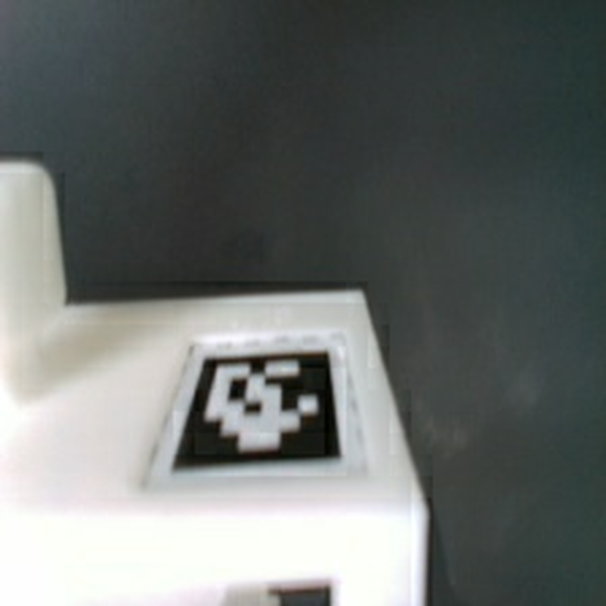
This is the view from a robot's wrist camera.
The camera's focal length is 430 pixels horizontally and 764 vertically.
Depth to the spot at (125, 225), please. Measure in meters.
0.134 m
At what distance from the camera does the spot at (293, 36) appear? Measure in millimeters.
129 mm
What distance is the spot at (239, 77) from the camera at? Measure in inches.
5.1 in
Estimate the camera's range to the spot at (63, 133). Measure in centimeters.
12.7 cm
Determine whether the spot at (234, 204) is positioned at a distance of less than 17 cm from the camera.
yes
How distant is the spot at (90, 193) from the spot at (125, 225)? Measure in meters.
0.011 m
